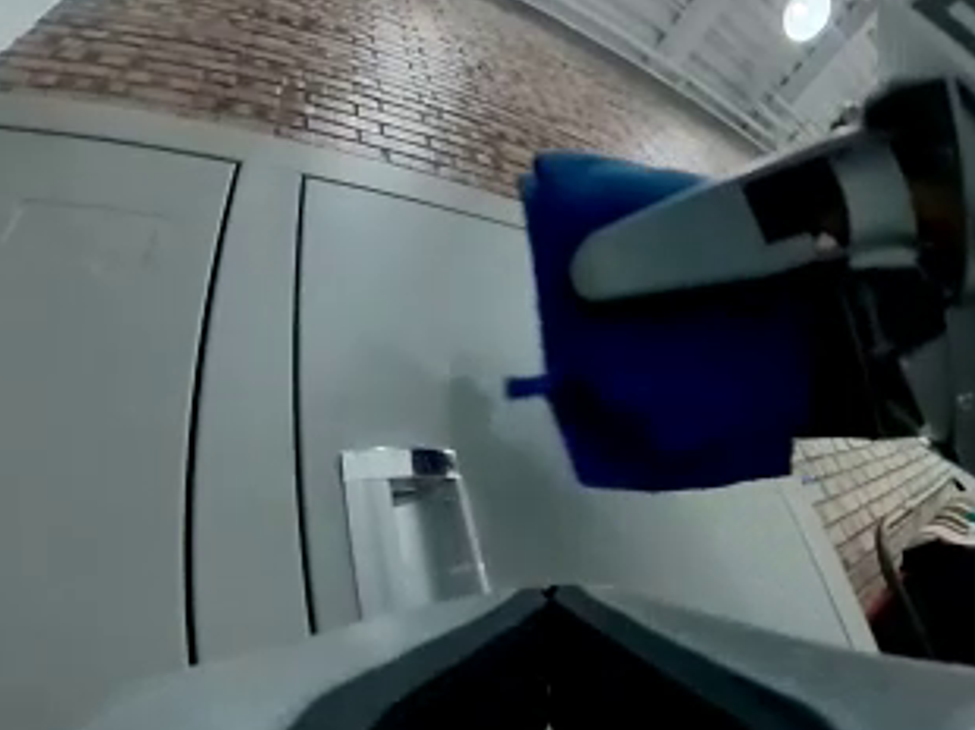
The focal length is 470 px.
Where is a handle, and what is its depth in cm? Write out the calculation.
Pixel: (410, 520)
Endpoints: (348, 536), (466, 512)
Apparent size = sqrt((466 - 348)^2 + (536 - 512)^2) = 120 px
Real size: about 3.9 cm
Distance from the camera = focal length * real size / apparent size = 470 * 3.9 / 120 = 15.3 cm
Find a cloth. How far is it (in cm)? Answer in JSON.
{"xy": [677, 357], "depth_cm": 14.2}
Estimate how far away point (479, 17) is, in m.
2.215
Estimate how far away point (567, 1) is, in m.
3.191
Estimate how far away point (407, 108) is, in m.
1.191
